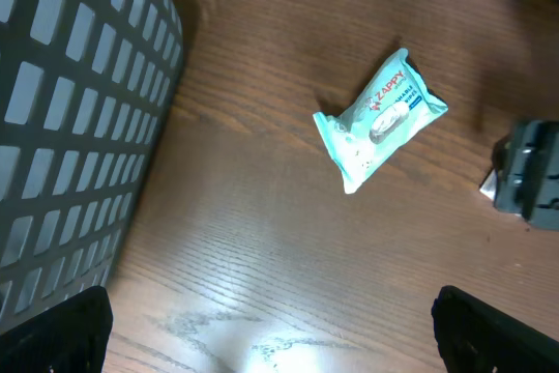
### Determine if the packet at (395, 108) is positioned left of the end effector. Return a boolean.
false

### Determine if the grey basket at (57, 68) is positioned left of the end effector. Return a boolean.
true

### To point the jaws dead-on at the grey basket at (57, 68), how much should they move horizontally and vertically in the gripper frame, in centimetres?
left 10.0 centimetres, up 5.3 centimetres

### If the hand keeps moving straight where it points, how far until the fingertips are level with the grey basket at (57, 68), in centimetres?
about 9.5 centimetres

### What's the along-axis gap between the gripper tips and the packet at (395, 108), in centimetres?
about 22.8 centimetres

